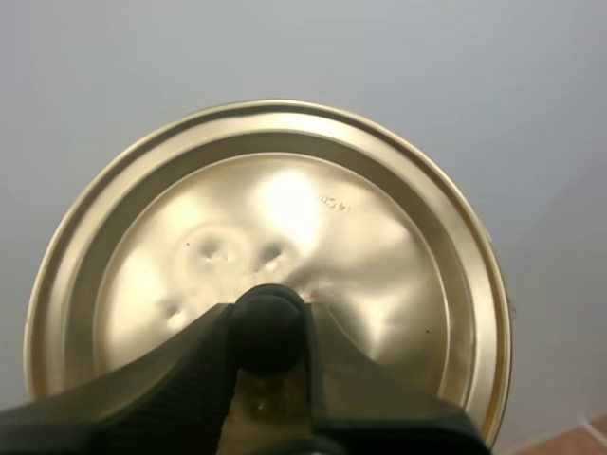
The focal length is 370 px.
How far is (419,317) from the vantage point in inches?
5.60

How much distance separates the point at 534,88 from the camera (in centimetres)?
39.0

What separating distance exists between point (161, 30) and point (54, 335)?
0.28 m

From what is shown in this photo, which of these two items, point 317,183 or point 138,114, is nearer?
point 317,183

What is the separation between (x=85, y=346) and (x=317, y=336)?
101 mm

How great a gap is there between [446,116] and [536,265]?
23.0 centimetres

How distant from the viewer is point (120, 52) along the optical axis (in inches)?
12.30

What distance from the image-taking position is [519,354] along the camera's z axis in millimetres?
498

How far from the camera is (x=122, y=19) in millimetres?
309

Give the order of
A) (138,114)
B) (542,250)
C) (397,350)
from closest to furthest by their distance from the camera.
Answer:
(397,350), (138,114), (542,250)

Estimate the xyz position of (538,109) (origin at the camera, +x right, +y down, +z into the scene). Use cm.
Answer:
(24.7, -12.7, 39.6)

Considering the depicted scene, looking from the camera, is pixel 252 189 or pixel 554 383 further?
pixel 554 383

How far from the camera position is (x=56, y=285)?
13.6 centimetres

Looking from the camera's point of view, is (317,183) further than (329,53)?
No

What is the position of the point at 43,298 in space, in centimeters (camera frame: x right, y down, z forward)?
(-9.8, 2.6, 13.4)

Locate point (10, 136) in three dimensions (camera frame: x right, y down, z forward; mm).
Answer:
(-253, -76, 308)

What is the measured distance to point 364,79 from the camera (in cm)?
34.7

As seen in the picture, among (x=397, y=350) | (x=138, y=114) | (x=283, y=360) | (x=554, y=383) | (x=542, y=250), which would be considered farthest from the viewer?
(x=554, y=383)

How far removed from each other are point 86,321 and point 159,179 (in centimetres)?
6.2

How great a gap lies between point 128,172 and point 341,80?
251 mm

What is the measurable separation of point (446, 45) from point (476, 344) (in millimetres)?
327

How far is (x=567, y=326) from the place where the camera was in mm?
503

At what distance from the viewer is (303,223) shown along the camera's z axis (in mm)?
148
